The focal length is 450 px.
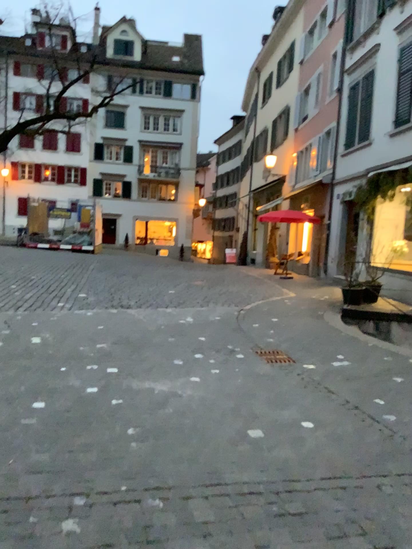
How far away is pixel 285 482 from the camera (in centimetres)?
255

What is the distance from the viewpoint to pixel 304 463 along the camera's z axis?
9.18 feet

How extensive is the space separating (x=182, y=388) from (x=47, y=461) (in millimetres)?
1645

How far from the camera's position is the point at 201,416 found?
3430mm

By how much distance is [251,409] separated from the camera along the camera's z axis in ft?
12.0

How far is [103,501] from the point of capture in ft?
7.25

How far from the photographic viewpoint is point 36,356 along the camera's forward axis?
14.9ft

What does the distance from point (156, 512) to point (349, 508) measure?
101cm

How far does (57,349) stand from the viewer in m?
4.82

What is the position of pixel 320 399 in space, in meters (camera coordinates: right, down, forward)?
(1.03, 1.17, 4.03)

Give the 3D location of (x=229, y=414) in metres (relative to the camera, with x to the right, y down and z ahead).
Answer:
(0.19, 1.14, 3.52)

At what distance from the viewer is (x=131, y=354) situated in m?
4.97

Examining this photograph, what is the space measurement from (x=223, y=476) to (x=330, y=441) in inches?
38.2

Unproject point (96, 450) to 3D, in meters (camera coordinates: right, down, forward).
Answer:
(-0.66, 1.10, 2.73)

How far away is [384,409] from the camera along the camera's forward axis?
3.85m

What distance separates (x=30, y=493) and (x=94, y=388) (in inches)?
62.8
